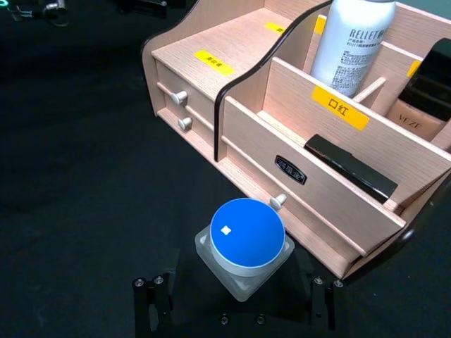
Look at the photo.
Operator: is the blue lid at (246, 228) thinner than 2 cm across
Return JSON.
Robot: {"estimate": false}
